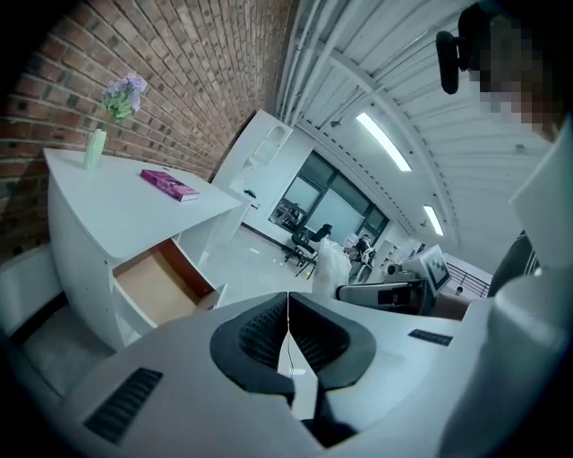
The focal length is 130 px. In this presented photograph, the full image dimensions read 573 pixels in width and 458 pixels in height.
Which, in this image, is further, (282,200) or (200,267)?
(282,200)

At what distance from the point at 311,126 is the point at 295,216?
2.35 m

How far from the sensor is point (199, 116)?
78.8 centimetres

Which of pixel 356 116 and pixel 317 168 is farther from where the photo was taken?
pixel 317 168

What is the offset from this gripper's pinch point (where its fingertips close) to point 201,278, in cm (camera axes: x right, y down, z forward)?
(-37.6, 16.9, 40.5)

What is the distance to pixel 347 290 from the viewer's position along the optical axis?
0.17m

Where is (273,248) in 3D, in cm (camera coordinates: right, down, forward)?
(-30.5, 48.3, 317.2)

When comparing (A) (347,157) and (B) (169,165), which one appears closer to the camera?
(B) (169,165)

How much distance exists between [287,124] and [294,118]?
18.22 inches

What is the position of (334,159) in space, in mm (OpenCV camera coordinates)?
(1278, -1825, 3280)

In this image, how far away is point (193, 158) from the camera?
1107 millimetres

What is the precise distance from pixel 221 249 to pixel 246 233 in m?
1.20

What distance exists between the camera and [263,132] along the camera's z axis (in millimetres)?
1652

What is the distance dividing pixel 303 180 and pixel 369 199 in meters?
2.26

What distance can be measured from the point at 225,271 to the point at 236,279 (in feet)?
0.56

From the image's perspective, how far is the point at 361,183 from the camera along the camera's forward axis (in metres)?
3.52

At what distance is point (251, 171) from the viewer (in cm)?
266.0

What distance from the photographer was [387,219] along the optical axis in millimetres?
4076

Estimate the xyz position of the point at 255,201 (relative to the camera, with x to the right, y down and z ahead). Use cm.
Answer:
(-56.4, -48.2, 242.4)

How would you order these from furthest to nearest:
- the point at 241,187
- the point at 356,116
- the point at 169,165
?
the point at 241,187 → the point at 356,116 → the point at 169,165

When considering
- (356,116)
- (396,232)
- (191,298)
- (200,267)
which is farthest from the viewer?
(396,232)

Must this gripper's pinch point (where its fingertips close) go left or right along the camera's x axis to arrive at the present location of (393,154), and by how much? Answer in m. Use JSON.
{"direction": "right", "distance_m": 1.698}

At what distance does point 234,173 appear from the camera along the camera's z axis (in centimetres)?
174.3

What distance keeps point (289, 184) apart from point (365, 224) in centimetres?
275.1

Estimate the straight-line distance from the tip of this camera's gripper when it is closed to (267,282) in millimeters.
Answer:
1829

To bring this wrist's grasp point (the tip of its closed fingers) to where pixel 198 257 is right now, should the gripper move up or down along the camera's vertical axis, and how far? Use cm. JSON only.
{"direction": "down", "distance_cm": 20.1}

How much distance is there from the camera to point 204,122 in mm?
891
